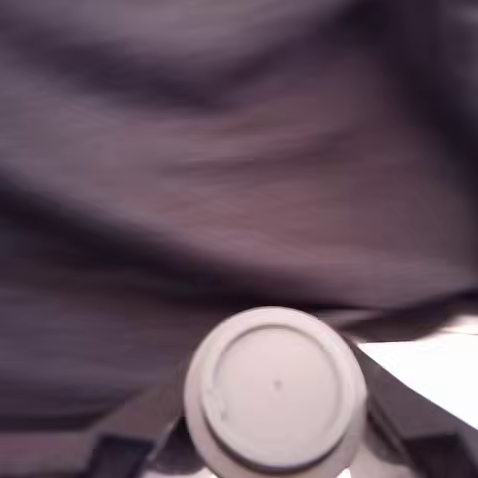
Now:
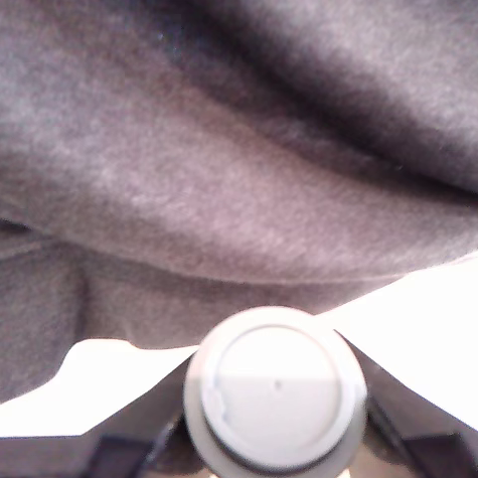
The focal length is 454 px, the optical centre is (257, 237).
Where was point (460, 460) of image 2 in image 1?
on the gripper
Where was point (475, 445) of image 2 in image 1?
on the gripper
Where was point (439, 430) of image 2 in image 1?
on the gripper
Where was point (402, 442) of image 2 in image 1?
on the gripper
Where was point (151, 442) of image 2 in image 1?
on the gripper
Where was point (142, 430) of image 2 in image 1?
on the gripper
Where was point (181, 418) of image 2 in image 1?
on the gripper
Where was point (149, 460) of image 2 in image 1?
on the gripper
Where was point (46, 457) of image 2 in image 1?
on the gripper
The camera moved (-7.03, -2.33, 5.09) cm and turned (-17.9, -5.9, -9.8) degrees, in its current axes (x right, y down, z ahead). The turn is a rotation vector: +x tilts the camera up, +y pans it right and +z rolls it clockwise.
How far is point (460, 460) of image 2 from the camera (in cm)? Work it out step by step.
Same point in image 1: it moves with the camera, so can't triangulate
Estimated depth ≈ 5.7 cm
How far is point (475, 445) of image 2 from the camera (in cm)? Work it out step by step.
Same point in image 1: it moves with the camera, so can't triangulate
Estimated depth ≈ 5.7 cm
